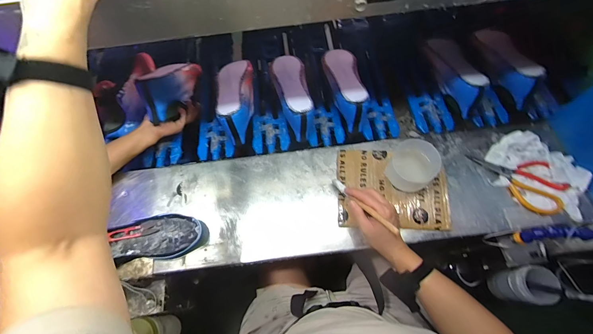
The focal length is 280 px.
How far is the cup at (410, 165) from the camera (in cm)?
58.4
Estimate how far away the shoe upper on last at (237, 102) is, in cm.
71.1
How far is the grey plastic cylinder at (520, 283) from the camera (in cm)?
62.1
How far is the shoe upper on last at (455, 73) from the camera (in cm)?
71.9
